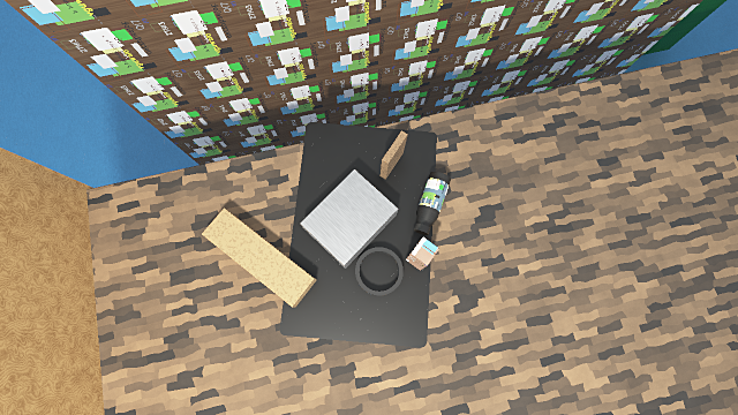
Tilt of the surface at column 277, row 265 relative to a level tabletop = 0°
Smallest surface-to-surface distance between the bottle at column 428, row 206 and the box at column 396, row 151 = 7.0 centimetres
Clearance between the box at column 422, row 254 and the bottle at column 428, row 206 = 2.3 centimetres
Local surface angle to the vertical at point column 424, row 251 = 90°
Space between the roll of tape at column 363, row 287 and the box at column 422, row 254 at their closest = 1.2 centimetres
